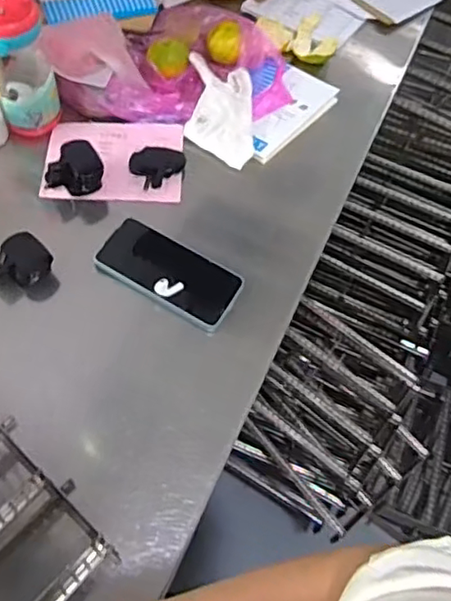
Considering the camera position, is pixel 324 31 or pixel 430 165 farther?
pixel 430 165

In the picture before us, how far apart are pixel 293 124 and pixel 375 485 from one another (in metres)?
0.804

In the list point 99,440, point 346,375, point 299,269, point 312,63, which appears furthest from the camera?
point 346,375

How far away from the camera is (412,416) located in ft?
4.694

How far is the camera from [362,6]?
0.962m

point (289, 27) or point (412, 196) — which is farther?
point (412, 196)

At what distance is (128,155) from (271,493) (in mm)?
821

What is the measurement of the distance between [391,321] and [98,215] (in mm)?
665

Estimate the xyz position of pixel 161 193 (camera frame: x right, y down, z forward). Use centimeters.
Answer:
(-8.0, -13.3, 74.6)

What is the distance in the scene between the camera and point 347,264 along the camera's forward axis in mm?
1176

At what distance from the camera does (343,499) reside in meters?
1.202

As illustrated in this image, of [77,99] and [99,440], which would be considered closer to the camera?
[77,99]

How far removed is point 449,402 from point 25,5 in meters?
1.154

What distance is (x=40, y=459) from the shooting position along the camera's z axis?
1039 millimetres

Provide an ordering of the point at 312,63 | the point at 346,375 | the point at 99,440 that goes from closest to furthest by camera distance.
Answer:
the point at 312,63
the point at 99,440
the point at 346,375

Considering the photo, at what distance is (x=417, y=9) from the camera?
97.0 cm

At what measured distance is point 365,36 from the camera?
0.948 m

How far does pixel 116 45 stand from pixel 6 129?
0.187 metres

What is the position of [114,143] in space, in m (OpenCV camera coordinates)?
(-0.146, -0.207, 0.782)

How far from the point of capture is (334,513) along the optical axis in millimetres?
1251

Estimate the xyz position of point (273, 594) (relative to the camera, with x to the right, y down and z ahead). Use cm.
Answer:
(2.9, 18.1, 39.1)

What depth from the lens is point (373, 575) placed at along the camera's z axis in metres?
0.368

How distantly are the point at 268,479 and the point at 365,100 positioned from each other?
81.0 cm
